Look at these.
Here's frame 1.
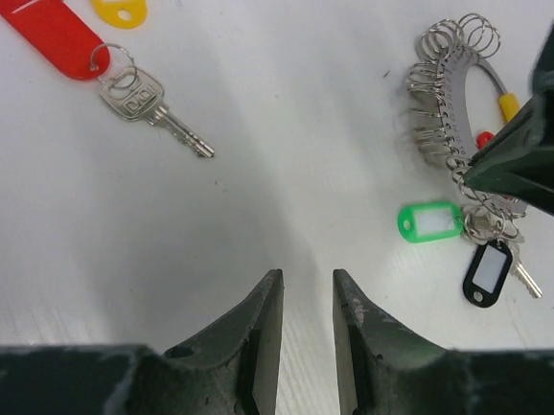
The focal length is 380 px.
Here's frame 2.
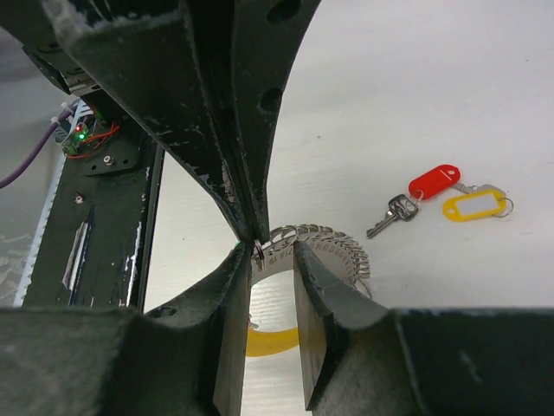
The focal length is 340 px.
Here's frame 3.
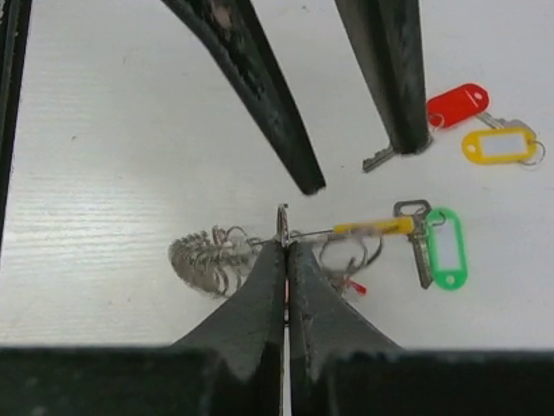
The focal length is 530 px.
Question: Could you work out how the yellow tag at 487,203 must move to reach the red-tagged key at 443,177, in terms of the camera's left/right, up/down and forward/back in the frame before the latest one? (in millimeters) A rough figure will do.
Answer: 28 mm to the left, 23 mm up, 18 mm forward

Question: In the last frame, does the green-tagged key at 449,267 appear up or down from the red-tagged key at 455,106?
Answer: down

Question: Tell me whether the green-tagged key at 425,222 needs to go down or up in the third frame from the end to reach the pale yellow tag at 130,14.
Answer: up

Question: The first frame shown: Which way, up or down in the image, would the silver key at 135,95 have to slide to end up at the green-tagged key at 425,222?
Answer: down

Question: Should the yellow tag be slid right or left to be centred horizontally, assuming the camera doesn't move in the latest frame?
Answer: left

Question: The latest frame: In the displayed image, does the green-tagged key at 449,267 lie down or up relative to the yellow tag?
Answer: down

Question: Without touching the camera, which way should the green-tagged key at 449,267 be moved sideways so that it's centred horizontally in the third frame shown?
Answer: left

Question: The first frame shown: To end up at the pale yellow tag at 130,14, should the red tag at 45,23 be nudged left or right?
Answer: right

